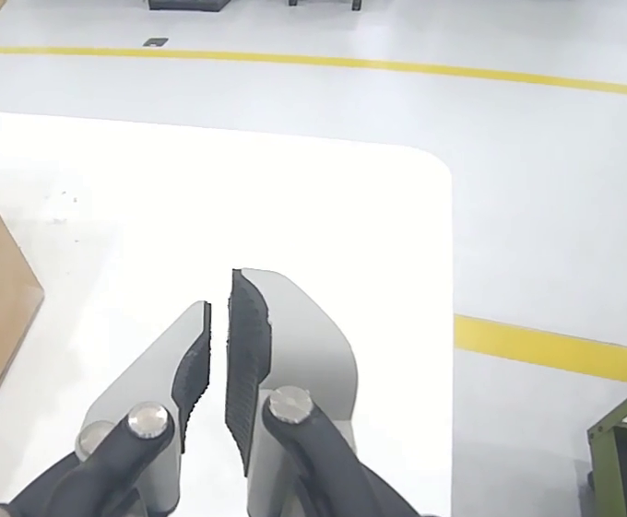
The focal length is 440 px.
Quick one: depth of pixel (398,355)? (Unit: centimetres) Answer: 31.5 centimetres
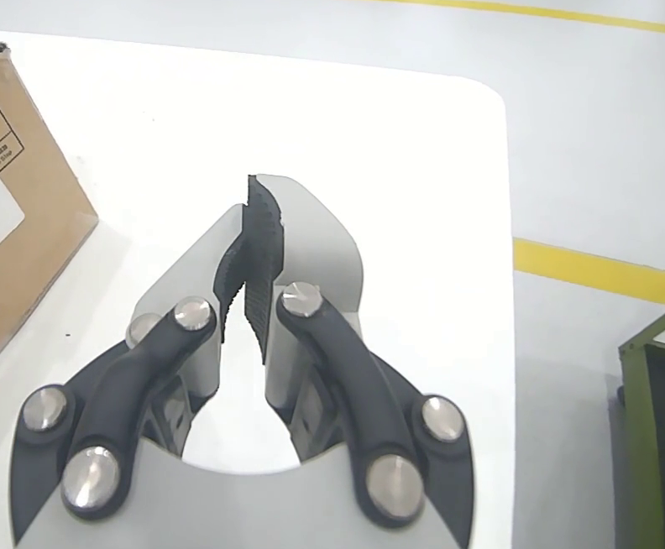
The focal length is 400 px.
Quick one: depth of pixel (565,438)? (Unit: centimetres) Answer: 86.8 centimetres
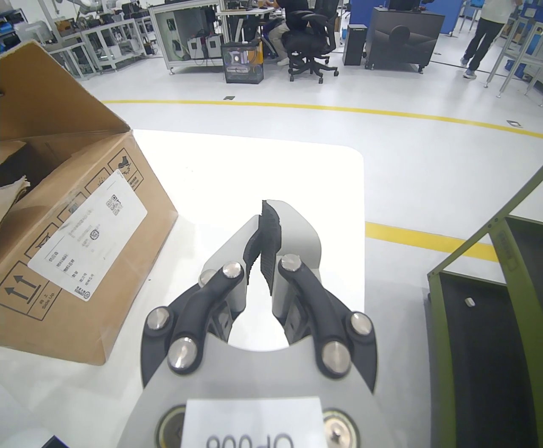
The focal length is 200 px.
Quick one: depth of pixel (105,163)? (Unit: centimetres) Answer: 22.0 centimetres
